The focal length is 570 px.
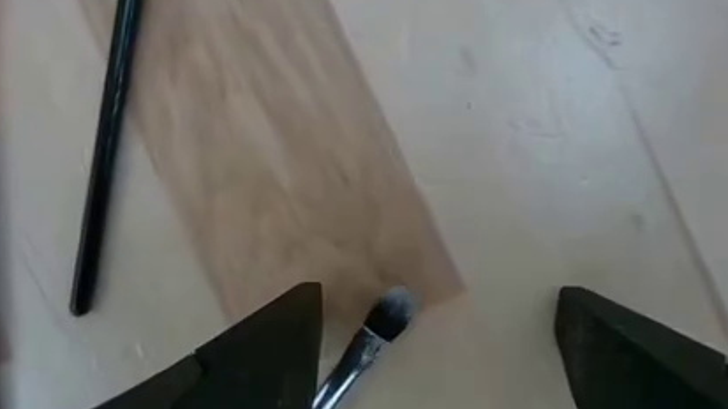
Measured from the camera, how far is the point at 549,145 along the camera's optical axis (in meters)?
0.106

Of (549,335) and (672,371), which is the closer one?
(672,371)

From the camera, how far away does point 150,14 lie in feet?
0.371

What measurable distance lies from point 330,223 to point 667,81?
0.068m

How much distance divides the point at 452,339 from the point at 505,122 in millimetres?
42

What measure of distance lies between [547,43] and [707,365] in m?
0.063

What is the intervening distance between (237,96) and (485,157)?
4.9 centimetres

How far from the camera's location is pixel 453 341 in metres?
0.109

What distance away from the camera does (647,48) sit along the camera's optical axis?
10.4 cm

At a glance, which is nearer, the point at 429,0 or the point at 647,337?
the point at 647,337

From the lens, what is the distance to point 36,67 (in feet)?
0.380

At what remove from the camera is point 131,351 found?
11.5cm

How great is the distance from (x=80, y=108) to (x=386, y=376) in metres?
0.080

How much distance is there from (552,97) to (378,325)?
54 millimetres

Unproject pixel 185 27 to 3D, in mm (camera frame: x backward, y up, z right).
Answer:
(-112, 34, -34)

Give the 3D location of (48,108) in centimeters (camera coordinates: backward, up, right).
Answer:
(-11.6, 1.9, -6.2)

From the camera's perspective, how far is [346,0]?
4.30 inches

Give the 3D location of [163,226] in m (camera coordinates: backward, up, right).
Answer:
(-0.114, -0.004, -0.039)

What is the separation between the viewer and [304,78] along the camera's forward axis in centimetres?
11.0

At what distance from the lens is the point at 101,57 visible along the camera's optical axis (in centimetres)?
11.4

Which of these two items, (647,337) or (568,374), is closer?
(647,337)
